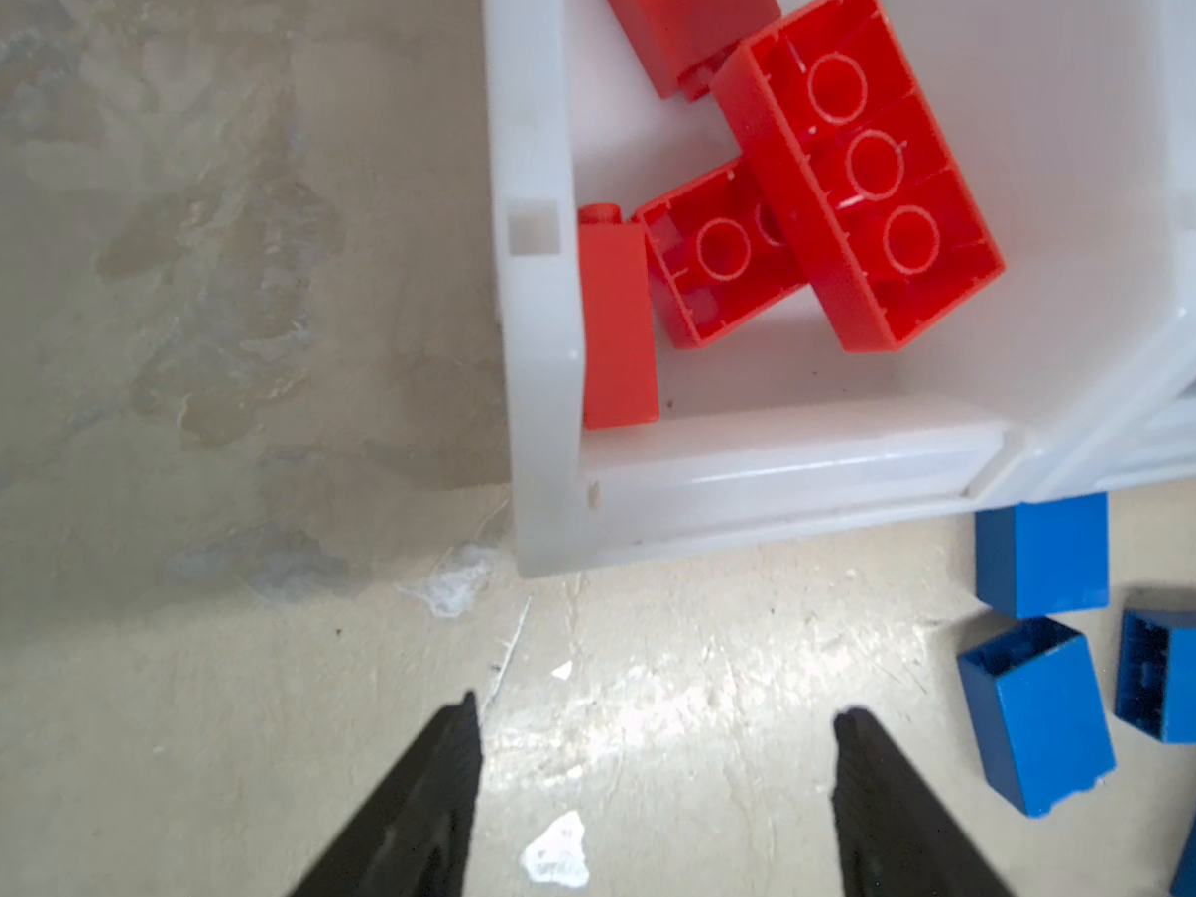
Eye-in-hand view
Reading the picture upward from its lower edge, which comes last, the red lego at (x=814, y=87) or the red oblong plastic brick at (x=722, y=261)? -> the red lego
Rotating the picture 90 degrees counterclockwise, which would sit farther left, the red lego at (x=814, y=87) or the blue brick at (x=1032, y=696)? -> the red lego
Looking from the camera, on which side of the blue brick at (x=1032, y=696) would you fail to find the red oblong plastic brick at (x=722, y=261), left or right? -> right
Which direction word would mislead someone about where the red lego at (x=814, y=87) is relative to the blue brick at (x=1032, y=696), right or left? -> right
